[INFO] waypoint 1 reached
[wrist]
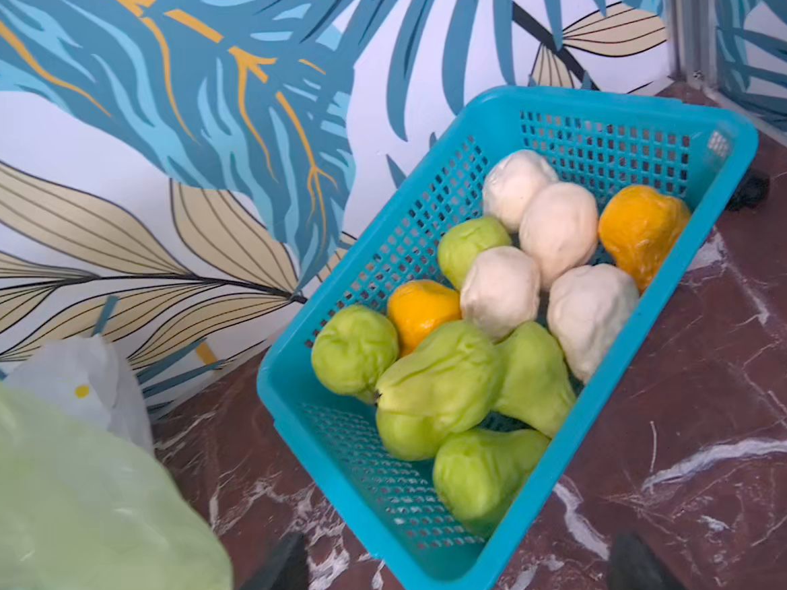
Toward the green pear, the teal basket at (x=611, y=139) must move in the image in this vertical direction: down.
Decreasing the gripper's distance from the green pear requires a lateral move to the right.
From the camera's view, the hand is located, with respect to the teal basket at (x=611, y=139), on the left.
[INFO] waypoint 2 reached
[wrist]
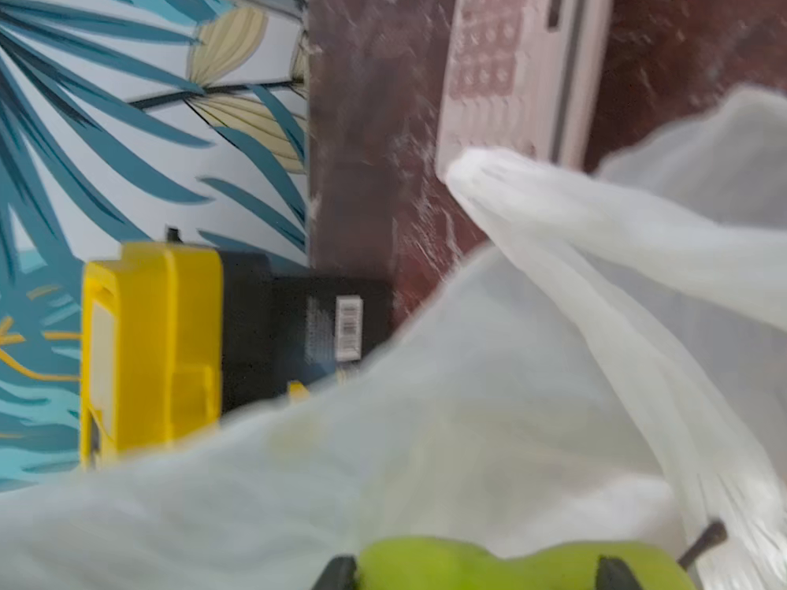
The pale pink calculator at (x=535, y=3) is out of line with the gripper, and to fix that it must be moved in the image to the left.
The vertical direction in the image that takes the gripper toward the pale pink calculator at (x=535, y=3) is up.
